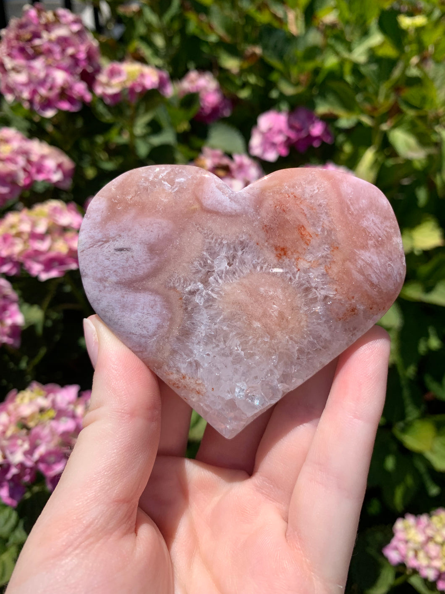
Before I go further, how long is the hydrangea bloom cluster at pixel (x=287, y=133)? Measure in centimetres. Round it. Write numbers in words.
Eleven centimetres.
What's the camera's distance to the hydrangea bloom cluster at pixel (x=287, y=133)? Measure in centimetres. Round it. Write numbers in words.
Ninety-five centimetres.
